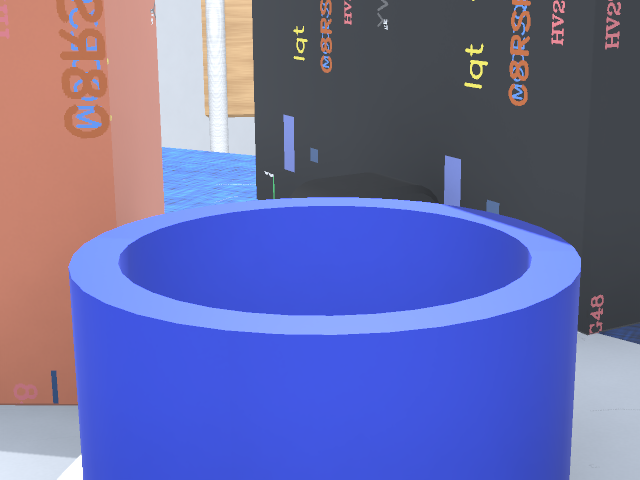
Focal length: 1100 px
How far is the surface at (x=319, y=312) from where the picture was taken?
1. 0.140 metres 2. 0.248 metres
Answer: 2
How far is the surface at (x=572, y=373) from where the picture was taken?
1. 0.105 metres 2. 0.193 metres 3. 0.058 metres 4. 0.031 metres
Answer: 2
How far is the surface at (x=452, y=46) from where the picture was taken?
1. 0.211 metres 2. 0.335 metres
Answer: 2
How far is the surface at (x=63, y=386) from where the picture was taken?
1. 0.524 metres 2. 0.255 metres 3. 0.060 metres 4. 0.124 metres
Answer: 2
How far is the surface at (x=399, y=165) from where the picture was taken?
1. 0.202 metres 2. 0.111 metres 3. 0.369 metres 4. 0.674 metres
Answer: 3
